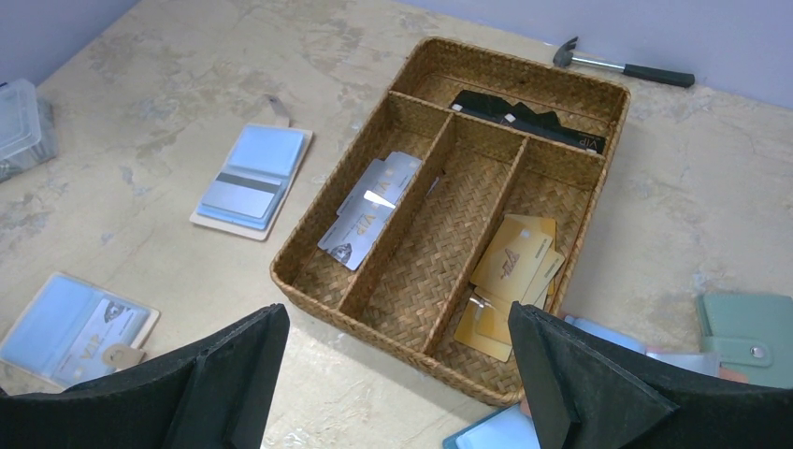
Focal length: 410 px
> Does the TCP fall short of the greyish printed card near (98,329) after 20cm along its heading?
Nope
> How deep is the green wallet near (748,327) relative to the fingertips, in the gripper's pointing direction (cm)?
11.3cm
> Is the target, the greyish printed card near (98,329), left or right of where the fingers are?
Left
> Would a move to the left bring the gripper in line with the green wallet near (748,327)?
Nope
